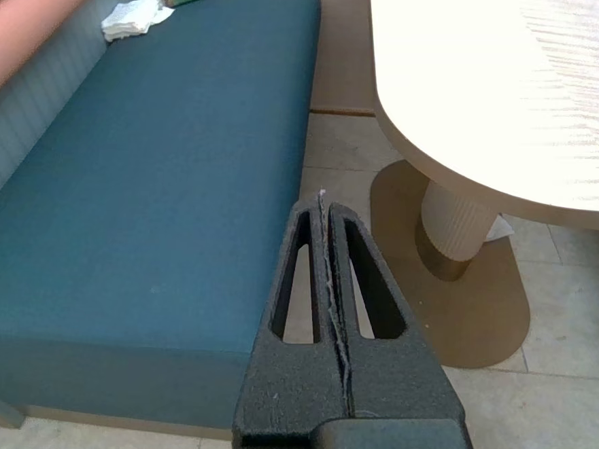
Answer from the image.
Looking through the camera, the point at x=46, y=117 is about 0.815 metres away.
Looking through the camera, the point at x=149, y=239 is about 0.631 metres away.
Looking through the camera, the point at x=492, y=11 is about 0.551 metres away.
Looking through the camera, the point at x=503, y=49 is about 0.485 metres away.
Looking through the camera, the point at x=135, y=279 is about 0.583 metres away.
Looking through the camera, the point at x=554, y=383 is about 0.996 metres away.
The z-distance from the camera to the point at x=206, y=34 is 1.062 metres.
